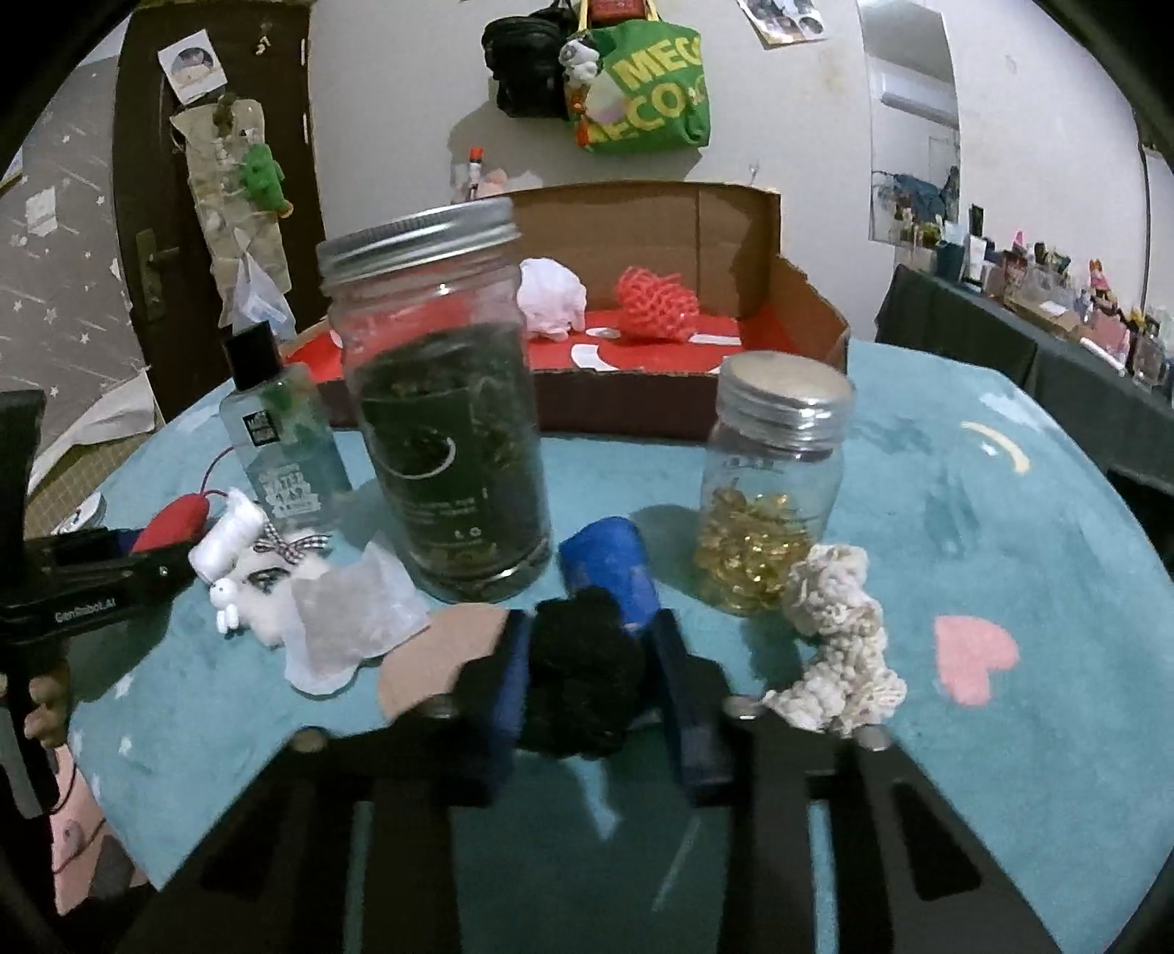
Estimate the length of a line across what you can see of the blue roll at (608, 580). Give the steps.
Real size ~ 2.8 cm
Endpoints: (568, 591), (650, 569)
Size in pixels = sqrt((650 - 568)**2 + (591 - 569)**2) = 85 px
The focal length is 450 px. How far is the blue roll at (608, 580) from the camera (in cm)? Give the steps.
Distance from the camera = focal length * real size / size in pixels = 450 * 2.8 / 85 = 14.8 cm
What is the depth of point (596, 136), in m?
0.79
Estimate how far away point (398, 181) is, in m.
1.05
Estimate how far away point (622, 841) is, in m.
0.09
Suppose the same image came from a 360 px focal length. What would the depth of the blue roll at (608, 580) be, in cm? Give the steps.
Distance from the camera = focal length * real size / size in pixels = 360 * 2.8 / 85 = 11.9 cm
